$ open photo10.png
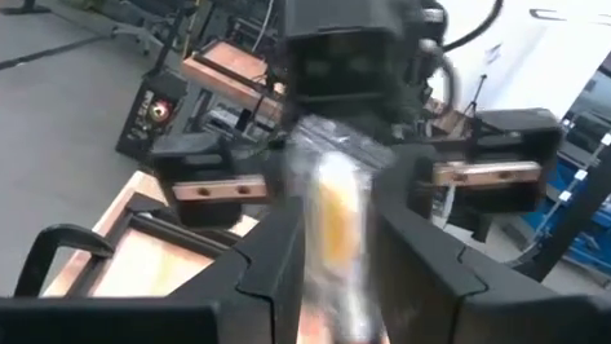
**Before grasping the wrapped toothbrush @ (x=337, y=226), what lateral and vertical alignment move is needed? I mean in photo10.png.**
0.1 centimetres to the left / 0.2 centimetres down.

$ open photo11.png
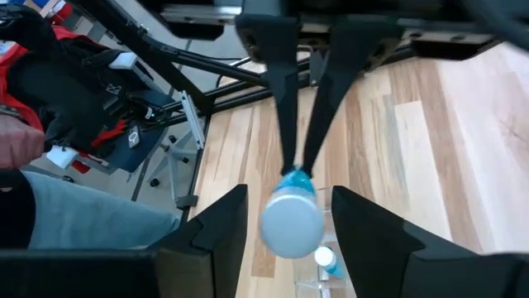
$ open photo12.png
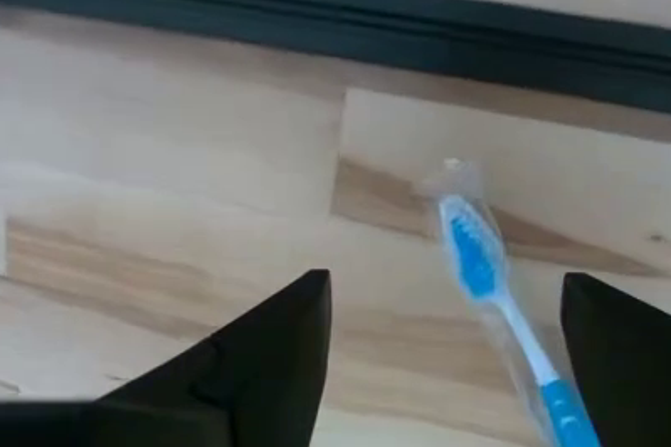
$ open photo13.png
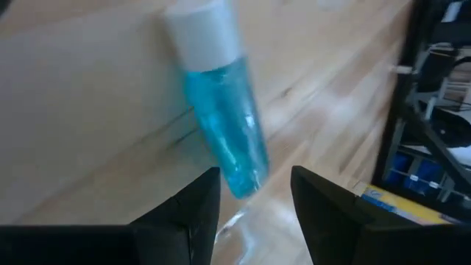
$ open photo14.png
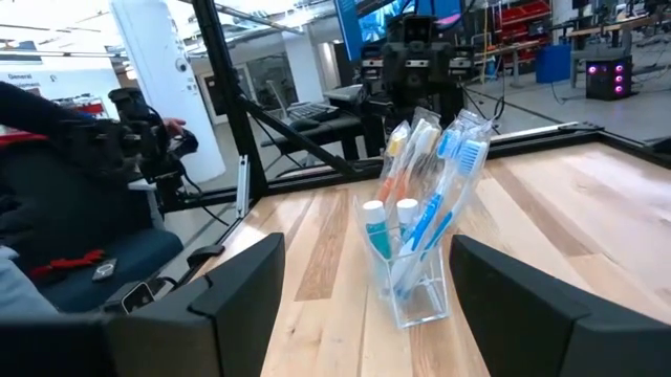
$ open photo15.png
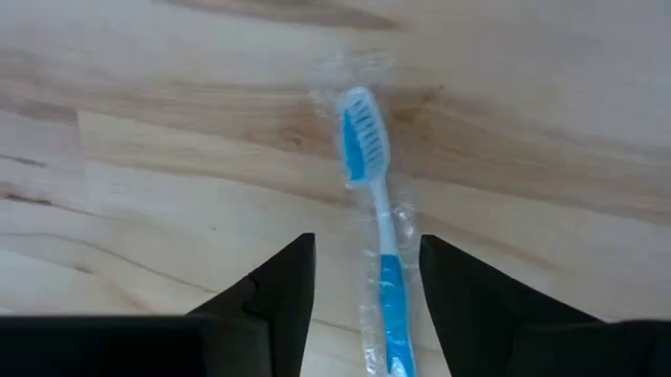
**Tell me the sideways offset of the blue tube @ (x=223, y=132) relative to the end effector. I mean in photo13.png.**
1.6 centimetres to the left.

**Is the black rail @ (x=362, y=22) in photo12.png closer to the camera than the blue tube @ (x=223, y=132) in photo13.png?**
Nope.

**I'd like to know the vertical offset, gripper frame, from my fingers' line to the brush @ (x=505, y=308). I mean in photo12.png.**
3.6 centimetres down.

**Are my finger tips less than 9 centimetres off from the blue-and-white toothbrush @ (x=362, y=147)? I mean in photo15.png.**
Yep.

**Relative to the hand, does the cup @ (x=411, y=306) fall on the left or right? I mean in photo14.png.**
Right.

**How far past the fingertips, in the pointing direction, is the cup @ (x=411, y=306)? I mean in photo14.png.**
About 19.5 centimetres.

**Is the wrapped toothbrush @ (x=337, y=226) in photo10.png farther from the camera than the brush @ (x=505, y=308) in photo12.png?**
Nope.

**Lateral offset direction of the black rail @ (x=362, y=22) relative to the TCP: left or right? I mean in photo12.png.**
Left.

